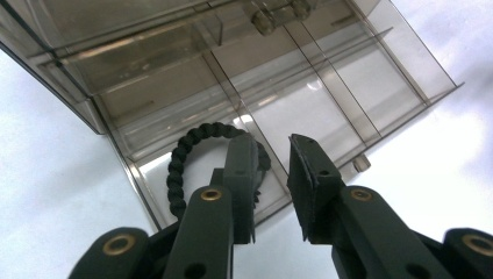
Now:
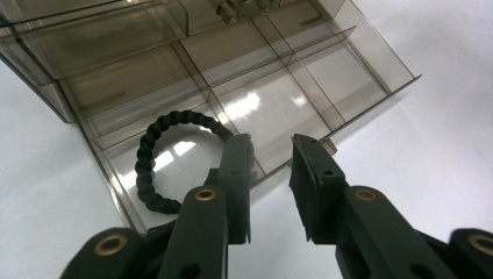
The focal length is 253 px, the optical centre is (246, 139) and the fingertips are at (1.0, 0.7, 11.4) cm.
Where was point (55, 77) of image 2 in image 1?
[90, 94]
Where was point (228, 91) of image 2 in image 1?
[257, 98]
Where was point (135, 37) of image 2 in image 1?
[166, 51]
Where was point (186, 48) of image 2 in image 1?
[214, 53]
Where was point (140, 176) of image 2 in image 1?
[172, 191]
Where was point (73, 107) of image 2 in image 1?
[105, 118]
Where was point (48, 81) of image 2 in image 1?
[83, 99]
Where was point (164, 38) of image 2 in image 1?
[195, 50]
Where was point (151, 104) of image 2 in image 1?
[180, 113]
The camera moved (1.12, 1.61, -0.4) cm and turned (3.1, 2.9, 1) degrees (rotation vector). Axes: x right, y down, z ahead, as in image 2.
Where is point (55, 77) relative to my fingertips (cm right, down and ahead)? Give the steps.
Match in image 1: (90, 94)
Lens distortion: small
With the camera's turn undone = (90, 94) rotated by (-3.1, -2.9, -1) degrees = (72, 110)
Shift in y = 110 - 77 = 33 px
Pixels from centre = 110 - 139 = -29 px
Depth = (focal length · move down - pixels from centre · move ahead) / shift = (253 · 1.61 - (-29) · (-0.4)) / 33 = (407.33 - 11.6) / 33 = 395.73 / 33 = 12.0 cm
Right of the camera ≈ -9.2 cm
Down from the camera ≈ -3.0 cm
From the fingertips = (right, down, depth) - fingertips = (-9.2, -3.0, 12.0) - (1.0, 0.7, 11.4) = (-10.2, -3.7, 0.6) cm
Is that point where the fingertips would close? no
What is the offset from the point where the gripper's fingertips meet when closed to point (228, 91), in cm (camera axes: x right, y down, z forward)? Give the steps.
Match in image 1: (257, 98)
Lens distortion: small
With the camera's turn undone = (257, 98) rotated by (-3.1, -2.9, -1) degrees = (244, 112)
Shift in y = 112 - 91 = 21 px
Pixels from centre = 112 - 139 = -27 px
Depth = (focal length · move down - pixels from centre · move ahead) / shift = (253 · 1.61 - (-27) · (-0.4)) / 21 = (407.33 - 10.8) / 21 = 396.53 / 21 = 18.9 cm
Right of the camera = (x - centre x) · depth / focal length = (228 - 246) · 18.9 / 253 = -1.3 cm
Down from the camera = (y - centre y) · depth / focal length = (91 - 139) · 18.9 / 253 = -3.6 cm
From the fingertips = (right, down, depth) - fingertips = (-1.3, -3.6, 18.9) - (1.0, 0.7, 11.4) = (-2.3, -4.3, 7.5) cm
Is that point where the fingertips would close? no
